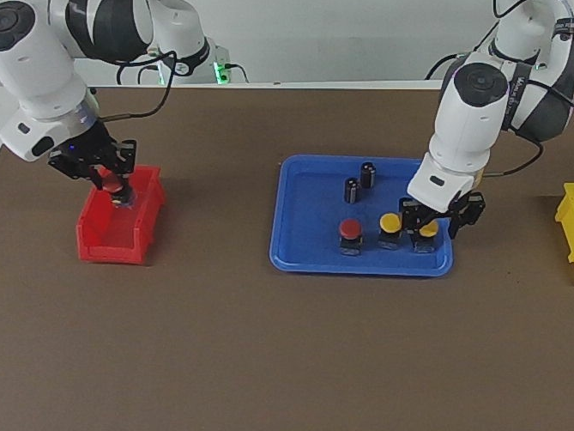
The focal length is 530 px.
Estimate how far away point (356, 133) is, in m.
1.167
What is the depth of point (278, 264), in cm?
95.8
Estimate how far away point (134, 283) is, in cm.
94.6
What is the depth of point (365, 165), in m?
1.059
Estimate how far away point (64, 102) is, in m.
0.698
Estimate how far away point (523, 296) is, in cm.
94.7
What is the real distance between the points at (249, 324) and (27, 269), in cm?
42.5
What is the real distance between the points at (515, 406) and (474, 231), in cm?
32.4
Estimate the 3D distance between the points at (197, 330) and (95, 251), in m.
0.238
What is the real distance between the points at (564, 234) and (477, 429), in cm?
41.0
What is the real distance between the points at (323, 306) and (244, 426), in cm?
22.8
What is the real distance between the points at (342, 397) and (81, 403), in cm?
41.0
